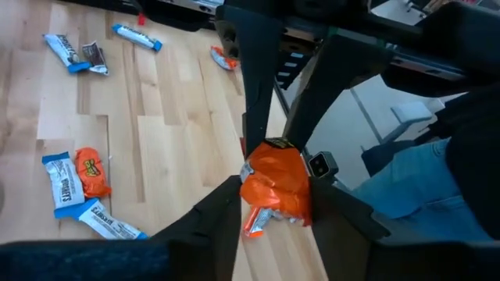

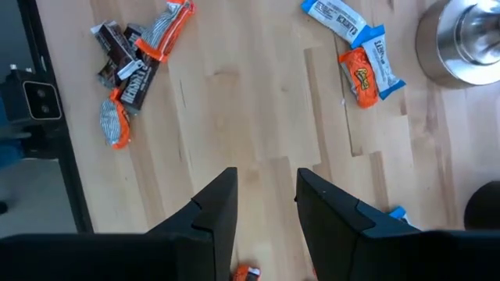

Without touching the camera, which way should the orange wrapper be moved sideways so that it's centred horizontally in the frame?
left
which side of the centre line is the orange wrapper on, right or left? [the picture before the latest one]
left
